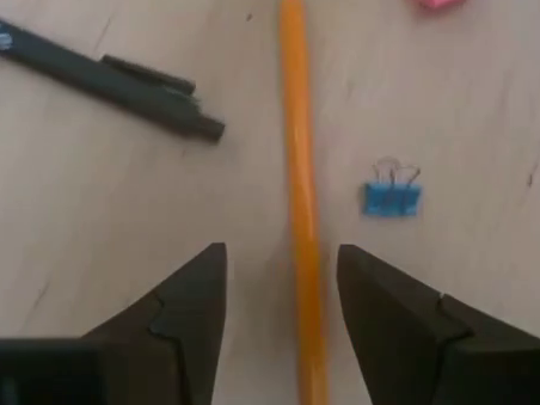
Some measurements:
How far is the orange pencil at <300, 172> from me, looking through this camera (centimeters)? Return JSON.
Answer:
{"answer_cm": 11}
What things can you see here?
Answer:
Black pen, orange pencil-like stick, blue binder clip, part of a pinkish-red object, black gripper fingers
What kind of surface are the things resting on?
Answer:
They are on a light, wood-look surface with small dark marks in it.
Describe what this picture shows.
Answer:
Two black gripper fingers are held over a pale surface, on either side of a long orange stick like a pencil, with a dark pen to the left, a blue binder clip to the right and a bit of something pinkish-red at the top edge.
